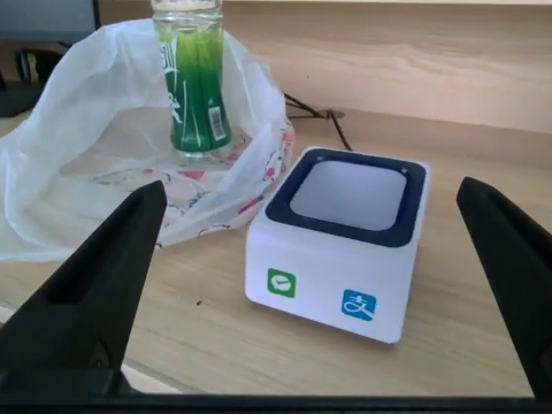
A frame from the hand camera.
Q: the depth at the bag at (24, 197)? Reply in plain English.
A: The bag at (24, 197) sits about 0.313 m away.
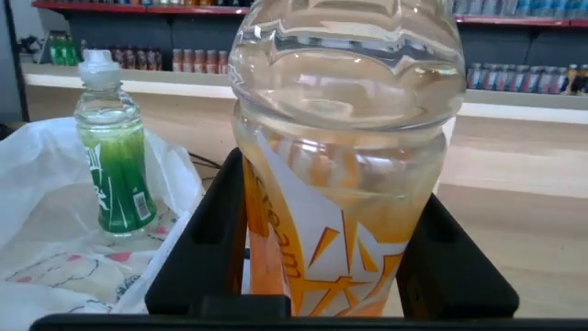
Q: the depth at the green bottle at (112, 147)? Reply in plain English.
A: The green bottle at (112, 147) sits about 0.348 m away.
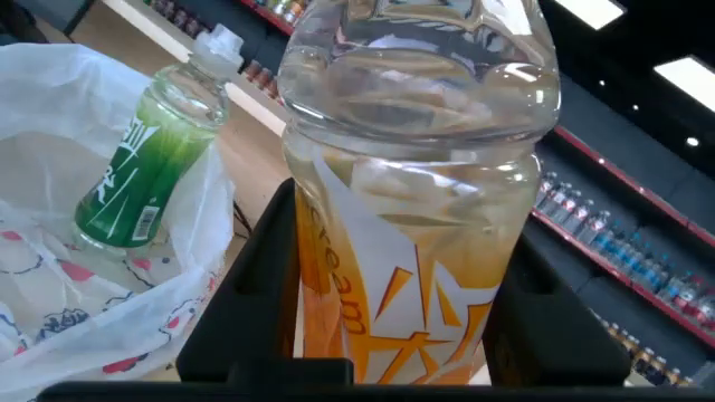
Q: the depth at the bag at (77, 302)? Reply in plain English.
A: The bag at (77, 302) sits about 0.284 m away.
